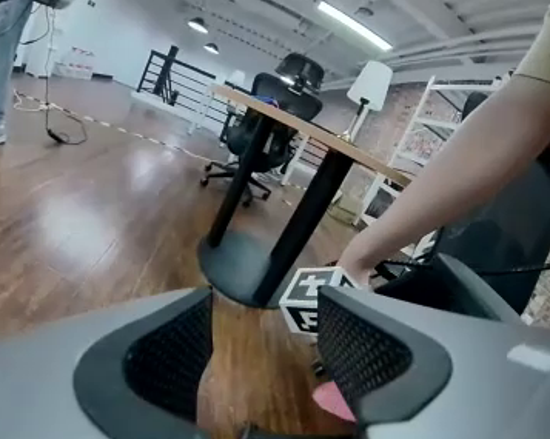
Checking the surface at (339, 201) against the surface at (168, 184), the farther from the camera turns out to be the surface at (339, 201).
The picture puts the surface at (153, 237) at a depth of 1.00 meters.
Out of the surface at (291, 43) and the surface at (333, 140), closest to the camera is the surface at (333, 140).
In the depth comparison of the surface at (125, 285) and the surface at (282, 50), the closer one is the surface at (125, 285).
